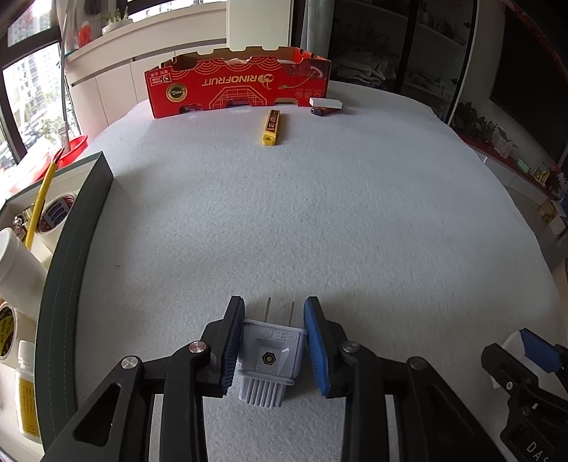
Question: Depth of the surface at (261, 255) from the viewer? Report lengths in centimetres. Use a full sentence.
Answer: The camera is separated from the surface at (261, 255) by 15.0 cm.

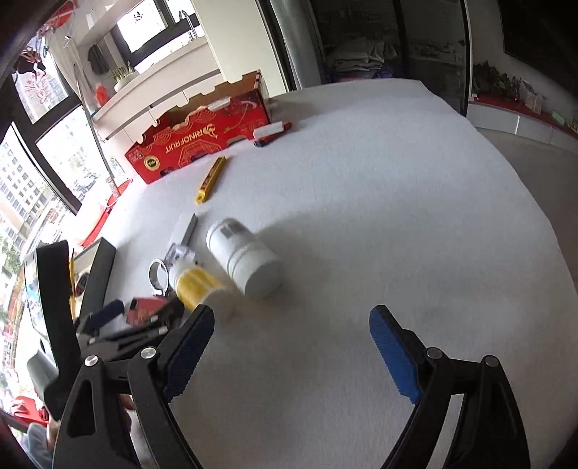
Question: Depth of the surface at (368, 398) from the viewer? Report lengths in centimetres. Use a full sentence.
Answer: The camera is separated from the surface at (368, 398) by 11.6 cm.

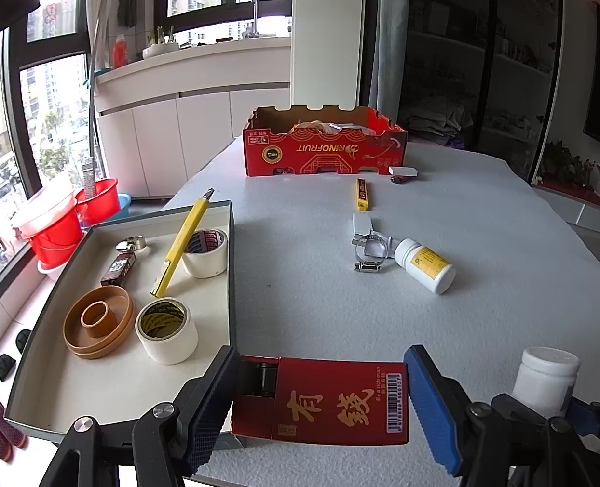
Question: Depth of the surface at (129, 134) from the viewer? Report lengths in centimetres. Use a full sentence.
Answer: The camera is separated from the surface at (129, 134) by 136.3 cm.

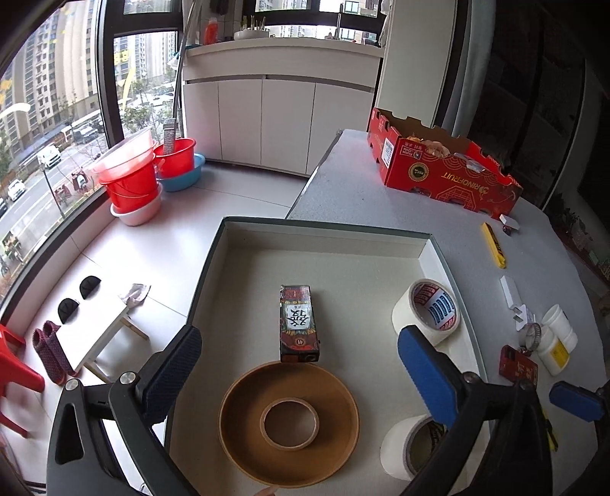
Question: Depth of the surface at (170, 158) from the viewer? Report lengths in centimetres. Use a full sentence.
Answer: The camera is separated from the surface at (170, 158) by 107.4 cm.

